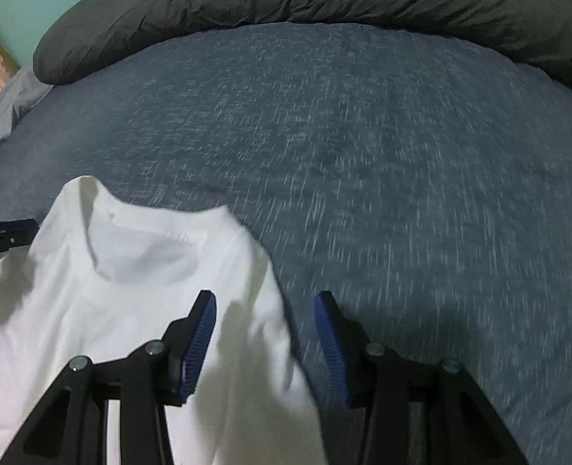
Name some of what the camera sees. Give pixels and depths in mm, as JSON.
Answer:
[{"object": "shirt", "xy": [93, 314], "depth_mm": 156}]

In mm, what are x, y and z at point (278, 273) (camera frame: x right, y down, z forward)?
(-5, 26, 169)

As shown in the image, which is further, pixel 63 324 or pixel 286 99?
pixel 286 99

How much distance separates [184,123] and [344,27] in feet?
1.195

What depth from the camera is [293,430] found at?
114 mm

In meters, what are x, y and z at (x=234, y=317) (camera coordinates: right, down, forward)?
(-0.029, 0.049, 0.146)

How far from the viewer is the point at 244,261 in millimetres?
163

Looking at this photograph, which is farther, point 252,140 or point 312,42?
point 312,42

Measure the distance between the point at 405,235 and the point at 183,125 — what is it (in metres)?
0.264

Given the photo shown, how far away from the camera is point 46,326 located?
0.477ft

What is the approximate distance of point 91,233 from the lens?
0.185m

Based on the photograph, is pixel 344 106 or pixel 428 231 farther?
pixel 344 106

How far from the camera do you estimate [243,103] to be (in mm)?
283

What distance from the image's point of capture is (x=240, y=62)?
13.89 inches

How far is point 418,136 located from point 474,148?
0.063 meters

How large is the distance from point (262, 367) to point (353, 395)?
0.082 m

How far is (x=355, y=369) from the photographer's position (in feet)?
0.237

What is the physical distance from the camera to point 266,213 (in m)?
0.195
